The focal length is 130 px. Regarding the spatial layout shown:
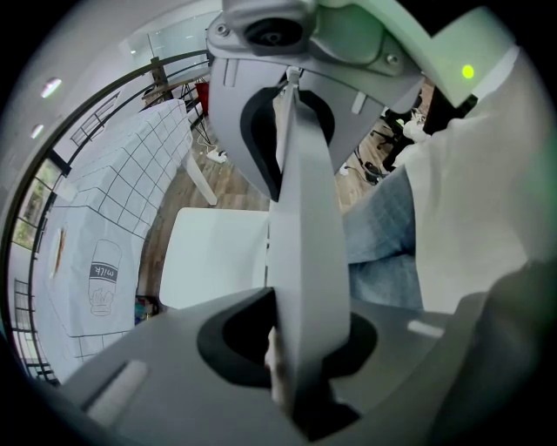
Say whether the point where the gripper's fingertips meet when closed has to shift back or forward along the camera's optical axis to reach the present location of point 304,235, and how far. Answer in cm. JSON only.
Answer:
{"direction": "back", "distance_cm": 5.1}

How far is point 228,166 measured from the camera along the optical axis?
110.8cm

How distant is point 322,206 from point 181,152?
655 millimetres

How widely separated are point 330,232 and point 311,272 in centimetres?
2.2

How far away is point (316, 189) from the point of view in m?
0.07

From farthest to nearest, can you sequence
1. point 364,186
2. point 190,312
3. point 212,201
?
point 364,186, point 212,201, point 190,312

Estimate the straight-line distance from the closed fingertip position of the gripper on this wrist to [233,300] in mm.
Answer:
51

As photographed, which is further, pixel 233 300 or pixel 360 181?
pixel 360 181

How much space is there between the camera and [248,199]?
990 millimetres

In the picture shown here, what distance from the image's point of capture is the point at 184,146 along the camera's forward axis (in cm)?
45.5

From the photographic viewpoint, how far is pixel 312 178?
7.0cm

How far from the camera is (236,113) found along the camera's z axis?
0.06 meters

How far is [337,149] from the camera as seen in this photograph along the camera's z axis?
76 mm

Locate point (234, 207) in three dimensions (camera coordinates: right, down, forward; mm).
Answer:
(-353, -113, 953)

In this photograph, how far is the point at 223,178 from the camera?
3.461ft

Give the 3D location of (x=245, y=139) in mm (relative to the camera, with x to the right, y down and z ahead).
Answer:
(-23, -53, 74)

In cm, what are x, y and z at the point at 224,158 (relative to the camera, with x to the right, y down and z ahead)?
(-53.6, -61.5, 111.7)

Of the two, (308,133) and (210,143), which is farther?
(210,143)

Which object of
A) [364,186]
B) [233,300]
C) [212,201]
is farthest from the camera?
[364,186]

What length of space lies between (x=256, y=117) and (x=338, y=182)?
1226mm

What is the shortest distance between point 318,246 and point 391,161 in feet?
6.22

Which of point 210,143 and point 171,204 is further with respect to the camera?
point 210,143

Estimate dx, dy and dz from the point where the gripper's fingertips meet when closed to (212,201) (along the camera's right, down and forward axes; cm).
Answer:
(-52.3, -21.2, 80.2)

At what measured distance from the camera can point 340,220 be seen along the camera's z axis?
0.07m

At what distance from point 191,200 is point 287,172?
3.754ft

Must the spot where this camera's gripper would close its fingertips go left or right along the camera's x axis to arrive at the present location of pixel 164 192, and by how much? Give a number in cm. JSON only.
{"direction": "left", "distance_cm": 44.4}

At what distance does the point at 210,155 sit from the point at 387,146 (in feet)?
7.99
